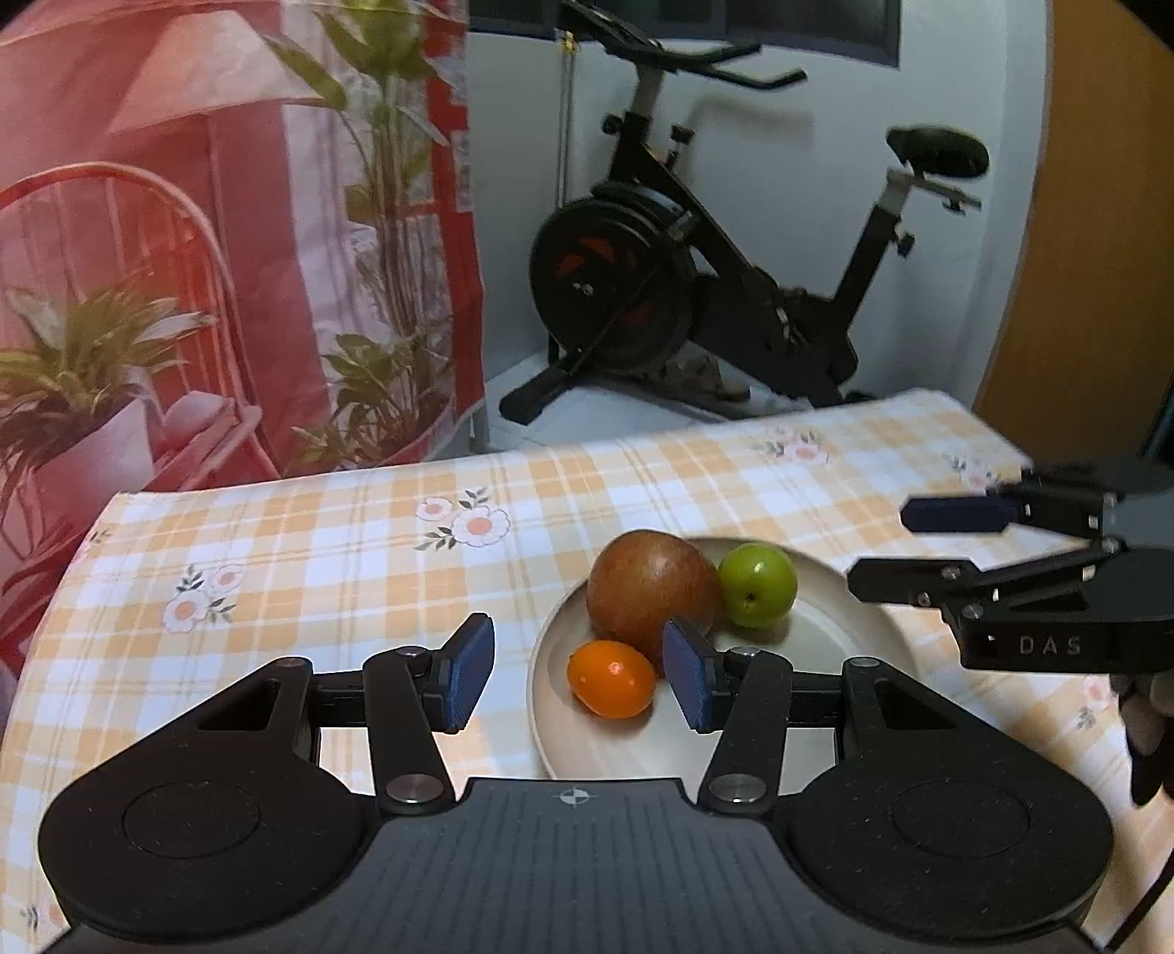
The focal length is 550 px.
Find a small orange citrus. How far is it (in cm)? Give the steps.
Pixel: (610, 676)
Endpoints: (566, 669), (655, 691)
Size in the image = √((655 − 566)² + (691 − 669)²) = 92 px
True size ≈ 4.2 cm
Distance = focal length × true size ÷ size in the image = 550 × 4.2 ÷ 92 = 25.1 cm
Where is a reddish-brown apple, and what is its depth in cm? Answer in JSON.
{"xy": [649, 590], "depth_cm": 24.9}
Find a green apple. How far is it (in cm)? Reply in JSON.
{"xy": [756, 585], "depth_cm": 26.7}
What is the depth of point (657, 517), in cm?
36.9
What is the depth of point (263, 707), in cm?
8.2
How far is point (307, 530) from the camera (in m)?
0.36
